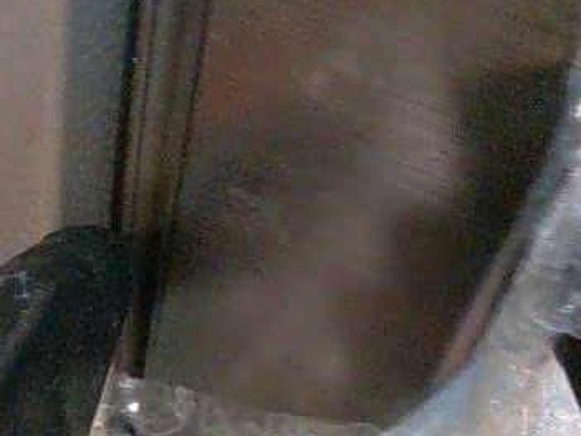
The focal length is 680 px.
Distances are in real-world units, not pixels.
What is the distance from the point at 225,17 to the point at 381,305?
1.78 inches

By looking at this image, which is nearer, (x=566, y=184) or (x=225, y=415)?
(x=566, y=184)

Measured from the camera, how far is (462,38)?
0.074m

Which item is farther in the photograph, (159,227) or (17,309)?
(159,227)

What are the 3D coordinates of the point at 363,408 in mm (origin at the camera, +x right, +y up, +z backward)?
(12, -32, -112)

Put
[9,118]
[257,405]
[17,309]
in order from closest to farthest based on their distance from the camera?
[17,309] < [9,118] < [257,405]

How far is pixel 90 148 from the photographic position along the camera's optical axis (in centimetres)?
9.5

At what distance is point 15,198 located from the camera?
0.100m

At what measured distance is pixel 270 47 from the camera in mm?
80

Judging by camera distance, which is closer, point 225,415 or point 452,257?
point 452,257

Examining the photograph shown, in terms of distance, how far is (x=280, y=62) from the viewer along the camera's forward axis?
0.081m

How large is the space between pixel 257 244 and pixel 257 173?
0.012 m

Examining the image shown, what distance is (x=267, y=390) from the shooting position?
0.377 ft

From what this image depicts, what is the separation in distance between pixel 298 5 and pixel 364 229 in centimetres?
3.0

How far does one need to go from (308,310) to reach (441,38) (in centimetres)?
4.5

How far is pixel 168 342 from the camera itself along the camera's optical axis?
0.367 feet

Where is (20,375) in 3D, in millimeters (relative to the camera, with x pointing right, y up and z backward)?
(-26, -15, -65)

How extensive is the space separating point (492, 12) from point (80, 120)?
5.4cm

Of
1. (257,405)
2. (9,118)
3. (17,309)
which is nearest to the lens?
(17,309)

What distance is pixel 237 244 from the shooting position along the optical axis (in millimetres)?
98

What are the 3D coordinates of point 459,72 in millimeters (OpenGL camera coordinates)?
(19, 16, -76)

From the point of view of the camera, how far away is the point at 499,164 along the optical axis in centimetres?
8.1
